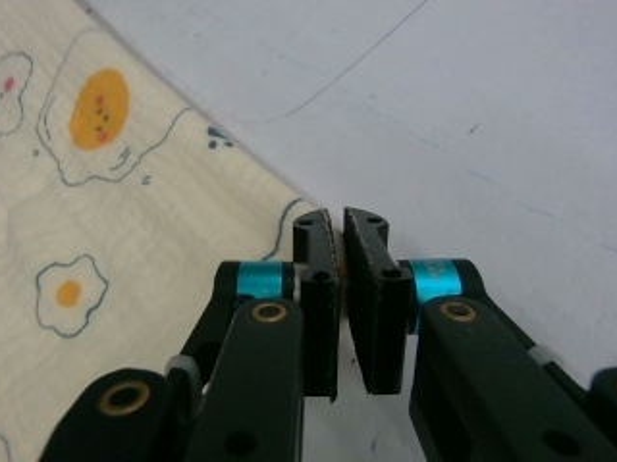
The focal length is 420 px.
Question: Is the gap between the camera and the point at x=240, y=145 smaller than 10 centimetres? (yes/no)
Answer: No

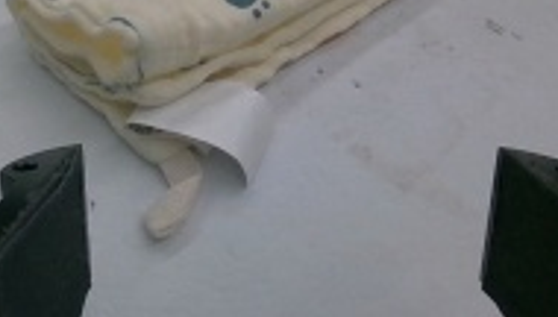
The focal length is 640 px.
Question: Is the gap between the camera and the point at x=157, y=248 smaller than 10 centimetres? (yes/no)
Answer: No

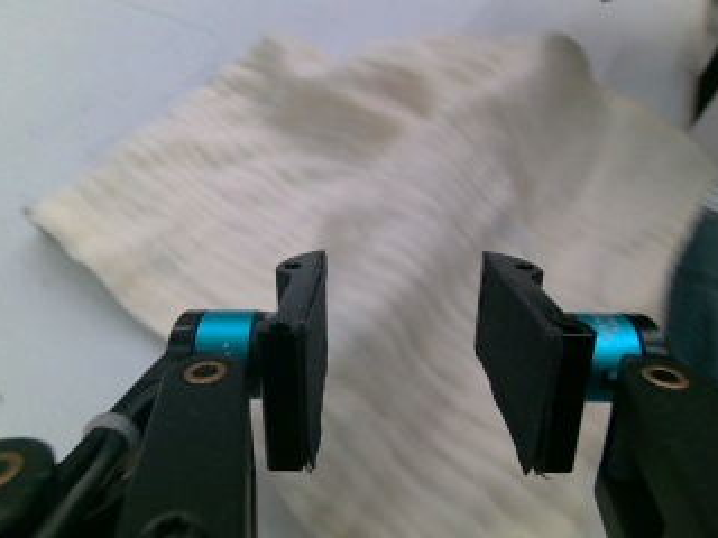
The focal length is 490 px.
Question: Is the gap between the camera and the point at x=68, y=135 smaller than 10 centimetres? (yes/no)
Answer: No

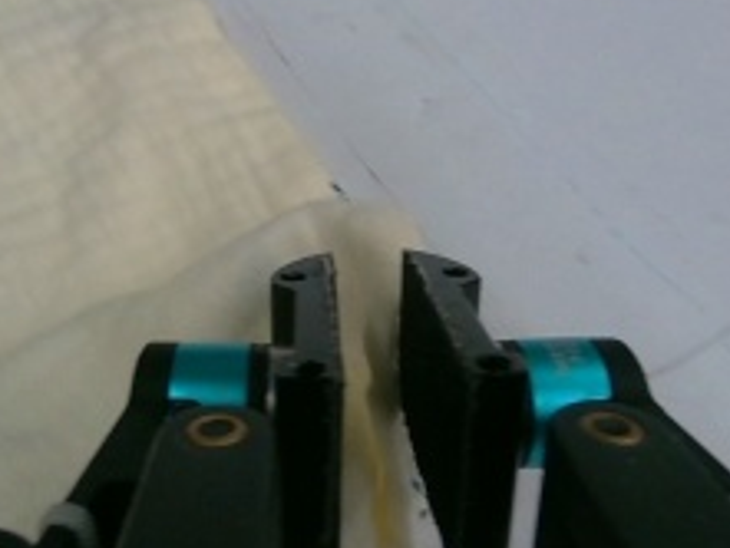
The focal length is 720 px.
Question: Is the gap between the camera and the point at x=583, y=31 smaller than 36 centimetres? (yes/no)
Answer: Yes

